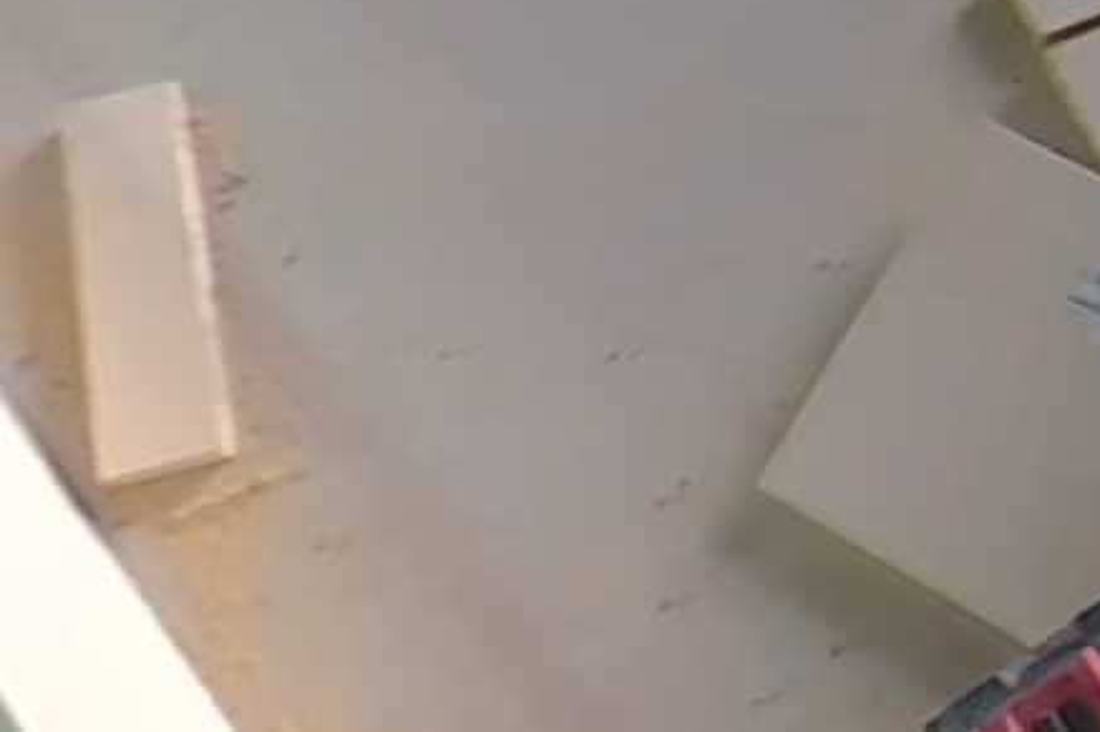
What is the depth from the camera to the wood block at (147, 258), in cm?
90.5
